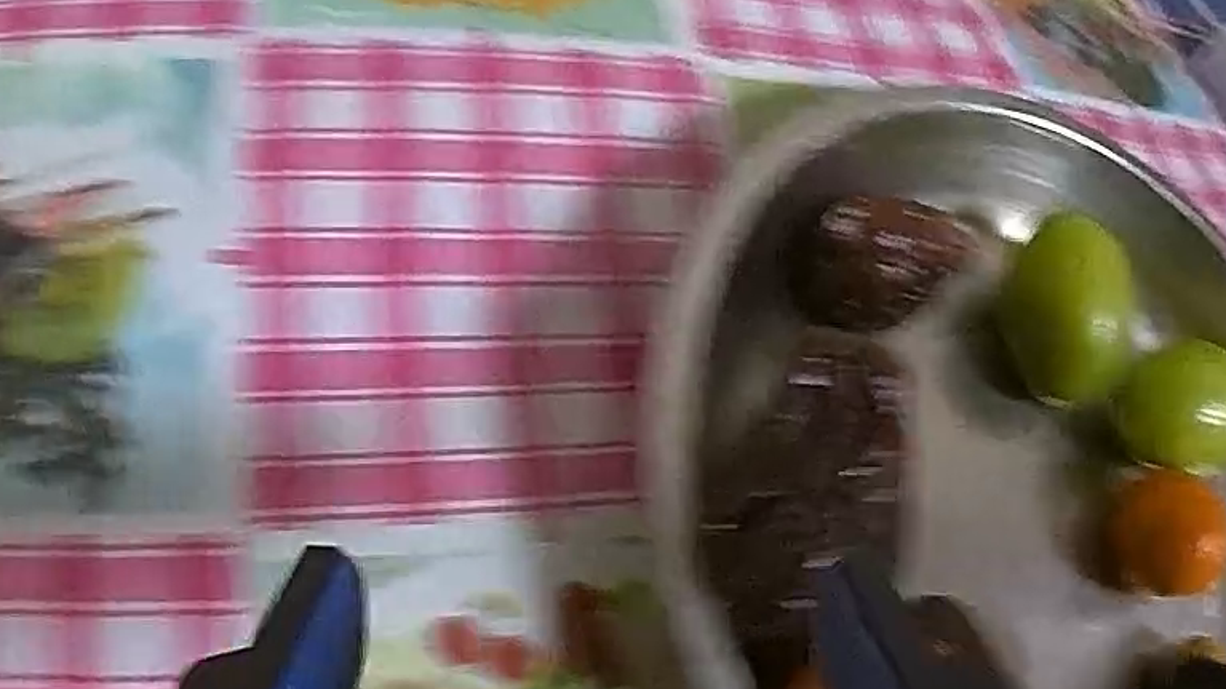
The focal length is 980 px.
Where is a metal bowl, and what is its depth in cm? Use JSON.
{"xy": [1011, 477], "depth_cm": 24.4}
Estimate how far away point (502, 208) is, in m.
0.237
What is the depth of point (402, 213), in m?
0.229
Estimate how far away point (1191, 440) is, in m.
0.231
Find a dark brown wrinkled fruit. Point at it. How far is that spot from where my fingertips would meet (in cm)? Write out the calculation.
Where the fingertips would meet: at (576, 559), depth ≈ 13.1 cm
Dark brown wrinkled fruit: at (868, 259), depth ≈ 23.0 cm
Forward = object depth − fingertip depth = 23.0 − 13.1 = 9.9 cm
Right of the fingertips ≈ 7.1 cm
Down from the fingertips ≈ -4.5 cm
Distance = √(forward² + right² + down²) = √(9.9² + 7.1² + (-4.5)²) = 13.0 cm
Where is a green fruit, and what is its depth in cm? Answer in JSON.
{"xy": [1188, 405], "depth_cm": 23.2}
